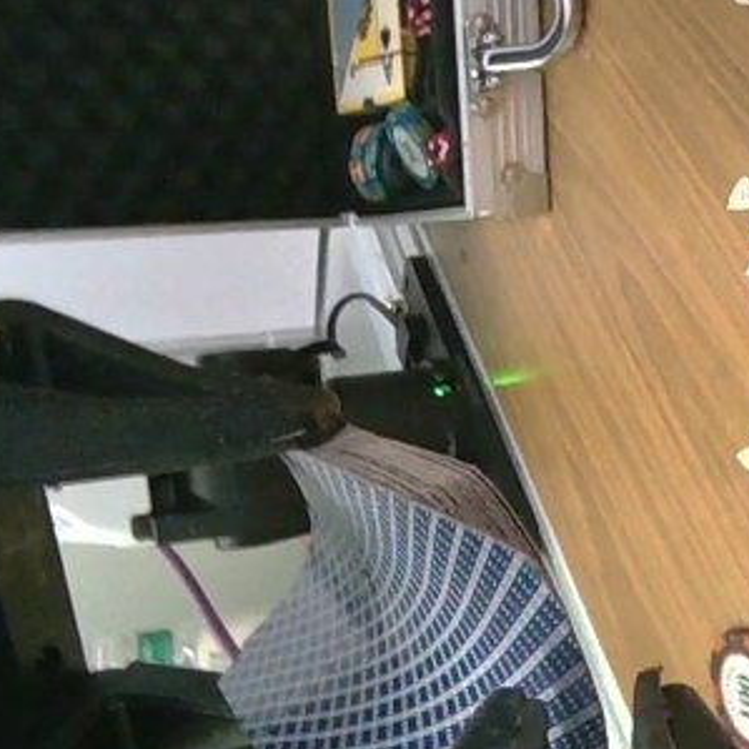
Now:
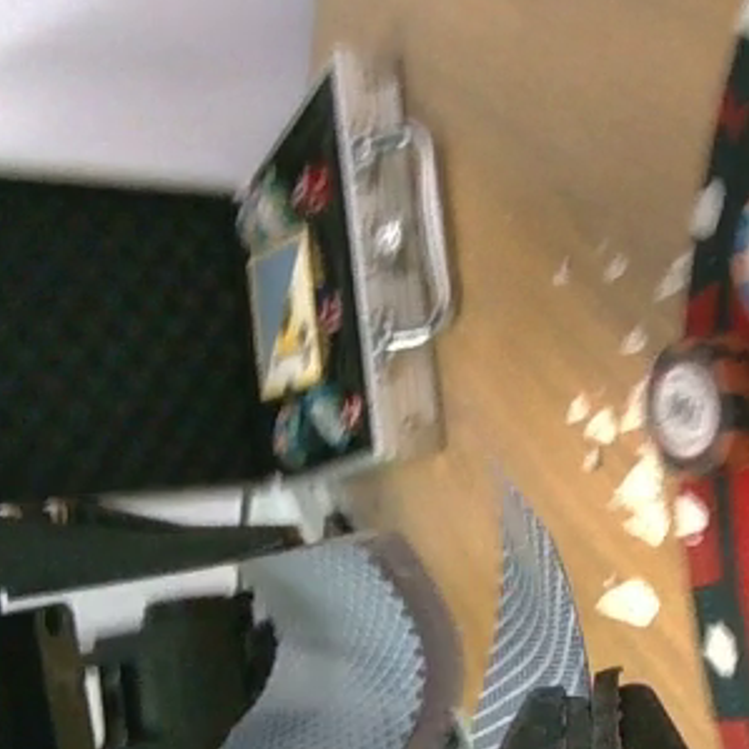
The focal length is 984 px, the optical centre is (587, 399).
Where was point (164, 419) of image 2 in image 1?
[223, 130]
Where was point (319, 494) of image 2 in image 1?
[401, 234]
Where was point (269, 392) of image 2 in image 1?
[346, 104]
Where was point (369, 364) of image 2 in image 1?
[464, 88]
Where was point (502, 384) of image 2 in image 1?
[636, 138]
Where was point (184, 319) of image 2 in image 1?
[246, 5]
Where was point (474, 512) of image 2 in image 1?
[583, 295]
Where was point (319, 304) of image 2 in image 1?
out of view
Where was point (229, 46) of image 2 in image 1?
out of view
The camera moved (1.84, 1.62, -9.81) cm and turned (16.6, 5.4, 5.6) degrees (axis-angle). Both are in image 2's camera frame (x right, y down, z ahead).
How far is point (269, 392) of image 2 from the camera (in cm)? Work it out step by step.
Match in image 1: (346, 104)
Lens distortion: small
Without the rotation = (346, 104) rotated by (-16.6, -5.4, -5.6) degrees = (243, 422)
Parallax in y = 422 - 392 = 30 px
Pixels from centre = 422 - 399 = 23 px
Depth = (focal length × move down - pixels from centre × move ahead) / parallax = (984 × 1.62 - 23 × (-9.81)) / 30 = (1594.08 - (-225.63)) / 30 = 1819.71 / 30 = 60.7 cm
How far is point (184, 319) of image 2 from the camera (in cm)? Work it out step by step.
Match in image 1: (246, 5)
Lens distortion: small
Without the rotation = (246, 5) rotated by (-16.6, -5.4, -5.6) degrees = (142, 338)
Parallax in x = 142 - 184 = -42 px
Pixels from centre = 142 - 587 = -445 px
Depth = (focal length × move right - pixels from centre × move ahead) / parallax = (984 × 1.84 - (-445) × (-9.81)) / (-42) = (1810.56 - 4365.45) / (-42) = -2554.89 / (-42) = 60.8 cm
